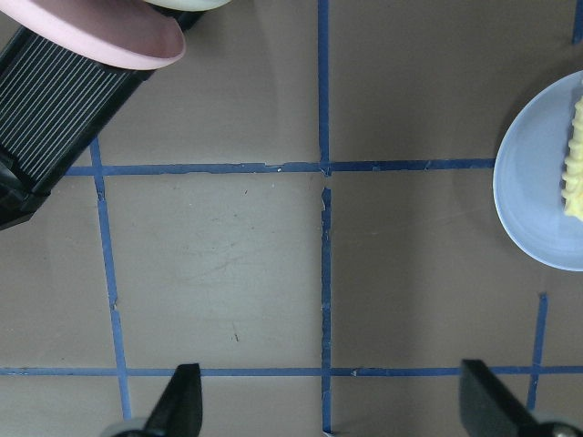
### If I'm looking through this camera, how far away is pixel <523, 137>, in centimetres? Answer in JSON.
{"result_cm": 42.0}

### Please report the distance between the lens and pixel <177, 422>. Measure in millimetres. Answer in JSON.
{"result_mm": 118}

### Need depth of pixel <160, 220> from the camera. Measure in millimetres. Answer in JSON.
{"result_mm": 458}

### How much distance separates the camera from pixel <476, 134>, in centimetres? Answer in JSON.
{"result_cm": 42.9}

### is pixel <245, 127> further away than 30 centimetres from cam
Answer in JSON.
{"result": true}

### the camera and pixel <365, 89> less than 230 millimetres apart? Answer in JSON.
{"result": false}

